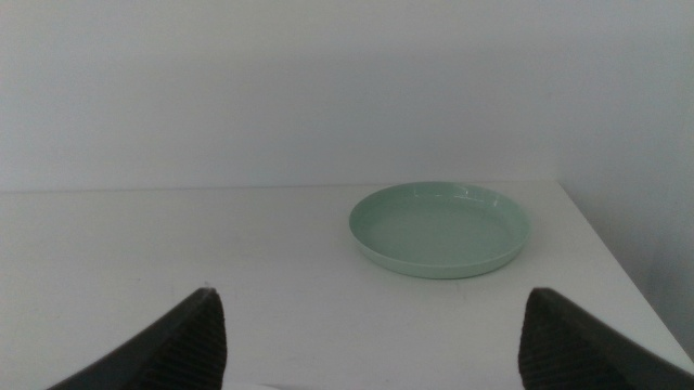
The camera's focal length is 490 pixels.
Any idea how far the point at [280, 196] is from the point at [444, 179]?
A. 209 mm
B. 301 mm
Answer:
A
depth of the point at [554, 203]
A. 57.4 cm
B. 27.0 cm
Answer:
A
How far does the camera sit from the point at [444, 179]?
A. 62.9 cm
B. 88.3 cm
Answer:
A
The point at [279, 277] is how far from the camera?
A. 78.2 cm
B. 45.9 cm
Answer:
B
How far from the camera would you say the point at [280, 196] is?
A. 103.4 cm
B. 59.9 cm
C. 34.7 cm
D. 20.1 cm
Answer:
B
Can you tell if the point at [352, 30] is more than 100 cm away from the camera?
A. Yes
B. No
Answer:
B
